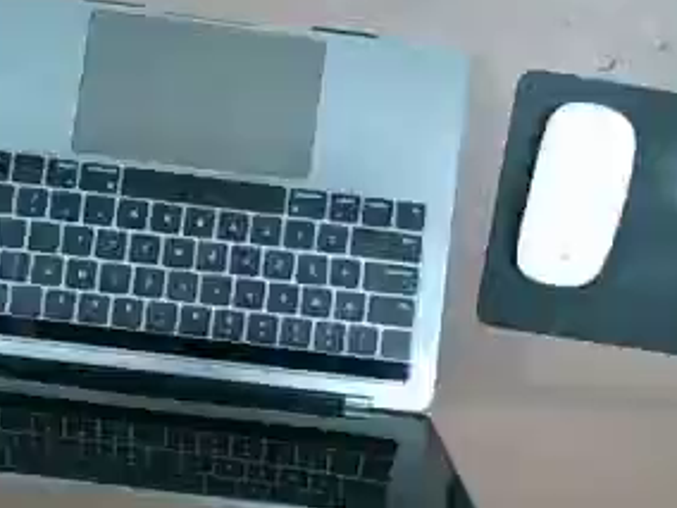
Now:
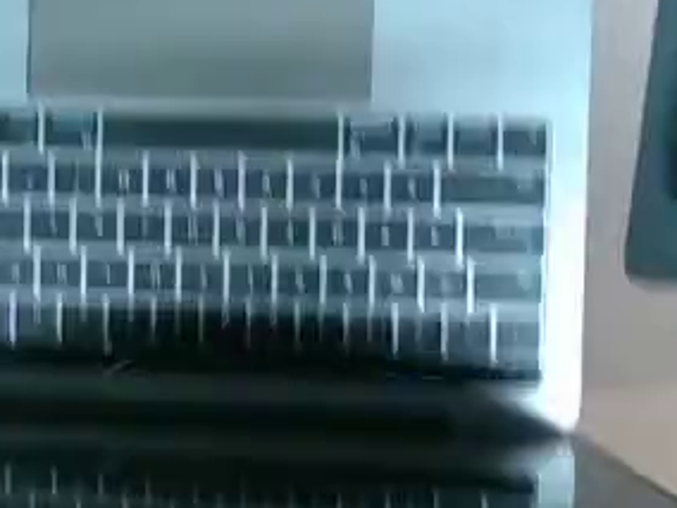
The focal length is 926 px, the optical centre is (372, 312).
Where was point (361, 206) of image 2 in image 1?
[296, 250]
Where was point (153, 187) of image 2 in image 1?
[154, 224]
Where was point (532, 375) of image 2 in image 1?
[403, 375]
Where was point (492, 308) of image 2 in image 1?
[379, 328]
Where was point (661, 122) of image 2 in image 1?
[505, 214]
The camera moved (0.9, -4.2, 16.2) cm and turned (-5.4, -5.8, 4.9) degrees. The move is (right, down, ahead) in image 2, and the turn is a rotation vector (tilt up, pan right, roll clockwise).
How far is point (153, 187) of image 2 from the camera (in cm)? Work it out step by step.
Same point in image 1: (154, 224)
Lens distortion: small
Corrected for the turn = (154, 224) rotated by (5.4, 5.8, -4.9) degrees = (238, 152)
Disparity in x = 238 - 153 = 85 px
Pixels from centre = 238 - 372 = -134 px
Depth = (focal length * move right - pixels from centre * move ahead) / disparity = (926 * 0.9 - (-134) * 16.2) / 85 = (833.4 - (-2170.8)) / 85 = 3004.2 / 85 = 35.3 cm
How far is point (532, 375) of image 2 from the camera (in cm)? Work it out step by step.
Same point in image 1: (403, 375)
Lens distortion: small
Corrected for the turn = (403, 375) rotated by (5.4, 5.8, -4.9) degrees = (499, 281)
Disparity in y = 281 - 375 = -94 px
Pixels from centre = 281 - 312 = -31 px
Depth = (focal length * move down - pixels from centre * move ahead) / disparity = (926 * (-4.2) - (-31) * 16.2) / (-94) = (-3889.2 - (-502.2)) / (-94) = -3387 / (-94) = 36.0 cm
